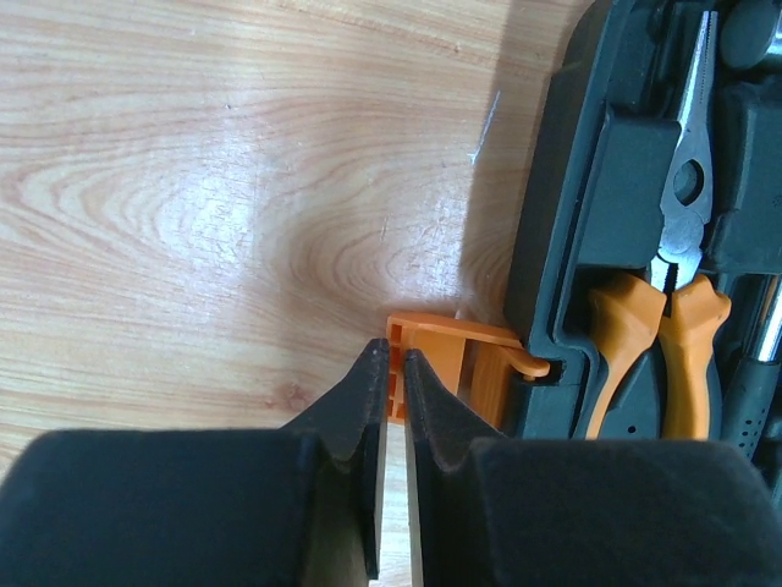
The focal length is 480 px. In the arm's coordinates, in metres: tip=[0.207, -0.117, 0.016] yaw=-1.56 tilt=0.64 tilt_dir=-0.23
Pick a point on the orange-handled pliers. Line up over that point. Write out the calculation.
Orange-handled pliers: at (633, 312)
Spot straight below the gripper: (391, 347)
Error right in the image ≈ 0.066 m
Error up in the image ≈ 0.018 m
Image right, in the arm's axes = (cos(yaw), sin(yaw)) = (cos(-1.56), sin(-1.56)) = (0.011, -1.000)
Image up, in the arm's axes = (-sin(yaw), cos(yaw)) = (1.000, 0.011)
Move = error right × image right + error up × image up = 0.066 × (0.011, -1.000) + 0.018 × (1.000, 0.011) = (0.019, -0.066) m
Goal = tip + move = (0.207, -0.117) + (0.019, -0.066) = (0.226, -0.183) m
Distance to move = √(0.019² + (-0.066)²) = 0.069 m
Already lined up (within 0.02 m)? 0.069 ≥ 0.02, so no
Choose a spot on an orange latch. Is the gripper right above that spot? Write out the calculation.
Orange latch: at (441, 336)
Spot straight below the gripper: (391, 347)
Error right in the image ≈ 0.014 m
Error up in the image ≈ 0.007 m
Image right, in the arm's axes = (cos(yaw), sin(yaw)) = (cos(-1.56), sin(-1.56)) = (0.011, -1.000)
Image up, in the arm's axes = (-sin(yaw), cos(yaw)) = (1.000, 0.011)
Move = error right × image right + error up × image up = 0.014 × (0.011, -1.000) + 0.007 × (1.000, 0.011) = (0.007, -0.014) m
Goal = tip + move = (0.207, -0.117) + (0.007, -0.014) = (0.214, -0.131) m
Distance to move = √(0.007² + (-0.014)²) = 0.016 m
Lined up (within 0.02 m)? 0.016 < 0.02, so yes
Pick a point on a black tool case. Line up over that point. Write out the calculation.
Black tool case: at (590, 225)
Spot straight below the gripper: (391, 347)
Error right in the image ≈ 0.046 m
Error up in the image ≈ 0.044 m
Image right, in the arm's axes = (cos(yaw), sin(yaw)) = (cos(-1.56), sin(-1.56)) = (0.011, -1.000)
Image up, in the arm's axes = (-sin(yaw), cos(yaw)) = (1.000, 0.011)
Move = error right × image right + error up × image up = 0.046 × (0.011, -1.000) + 0.044 × (1.000, 0.011) = (0.045, -0.046) m
Goal = tip + move = (0.207, -0.117) + (0.045, -0.046) = (0.252, -0.163) m
Distance to move = √(0.045² + (-0.046)²) = 0.064 m
Already lined up (within 0.02 m)? 0.064 ≥ 0.02, so no
